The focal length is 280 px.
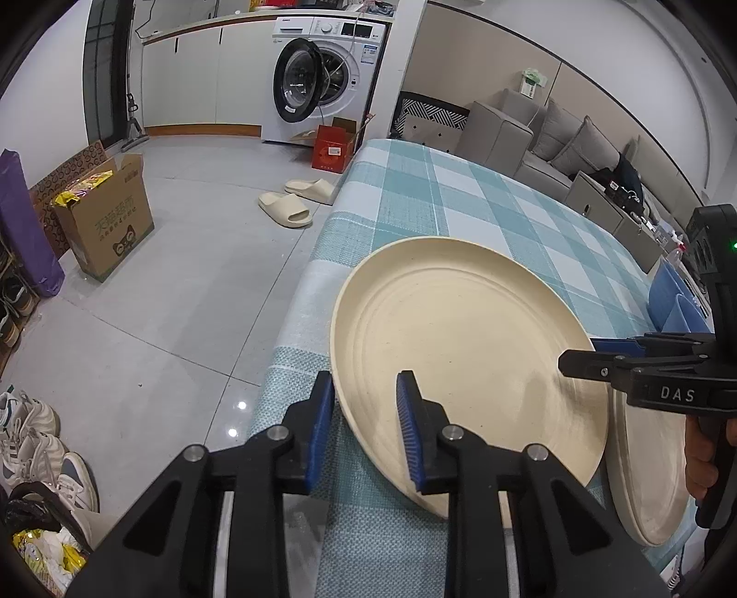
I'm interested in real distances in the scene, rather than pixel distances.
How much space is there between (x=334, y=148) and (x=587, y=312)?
1309mm

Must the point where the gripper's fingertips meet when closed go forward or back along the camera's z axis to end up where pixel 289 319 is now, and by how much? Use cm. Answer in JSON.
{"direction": "forward", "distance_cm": 3.7}

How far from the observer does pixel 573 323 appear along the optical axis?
0.597ft

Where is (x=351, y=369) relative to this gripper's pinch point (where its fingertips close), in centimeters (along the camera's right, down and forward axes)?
(-0.7, -0.3, 1.1)

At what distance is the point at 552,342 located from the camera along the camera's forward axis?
0.611 feet

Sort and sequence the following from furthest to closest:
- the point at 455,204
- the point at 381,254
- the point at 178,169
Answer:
the point at 178,169 → the point at 455,204 → the point at 381,254

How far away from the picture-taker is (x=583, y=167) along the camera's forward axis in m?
1.25

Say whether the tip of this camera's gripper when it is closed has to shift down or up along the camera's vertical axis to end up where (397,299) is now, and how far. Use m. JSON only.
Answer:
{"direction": "up", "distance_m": 0.039}

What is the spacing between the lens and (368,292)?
172 millimetres

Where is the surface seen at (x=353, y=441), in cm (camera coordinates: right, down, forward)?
(-0.6, 6.5, 12.5)

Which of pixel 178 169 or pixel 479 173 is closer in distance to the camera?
pixel 479 173

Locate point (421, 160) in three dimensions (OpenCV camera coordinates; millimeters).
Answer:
(89, -236, 409)

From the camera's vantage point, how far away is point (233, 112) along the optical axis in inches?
54.69

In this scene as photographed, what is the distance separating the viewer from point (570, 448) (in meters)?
0.13

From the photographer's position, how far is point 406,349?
161mm

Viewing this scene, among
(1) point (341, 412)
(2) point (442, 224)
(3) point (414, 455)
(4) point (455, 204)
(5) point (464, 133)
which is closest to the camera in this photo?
(3) point (414, 455)

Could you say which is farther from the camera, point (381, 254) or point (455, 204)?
point (455, 204)

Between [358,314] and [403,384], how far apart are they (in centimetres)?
6.1

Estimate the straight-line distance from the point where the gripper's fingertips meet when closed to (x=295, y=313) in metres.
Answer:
0.07

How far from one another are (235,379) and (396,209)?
1.676ft

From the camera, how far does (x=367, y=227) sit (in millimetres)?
243

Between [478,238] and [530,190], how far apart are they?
1.129 feet

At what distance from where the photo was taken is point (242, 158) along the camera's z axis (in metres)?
1.28

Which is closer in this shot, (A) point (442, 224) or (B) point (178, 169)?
(A) point (442, 224)

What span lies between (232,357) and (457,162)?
0.63 m

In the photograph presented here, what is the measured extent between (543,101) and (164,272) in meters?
2.42

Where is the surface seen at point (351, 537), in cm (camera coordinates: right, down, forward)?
(-0.6, 10.2, 9.4)
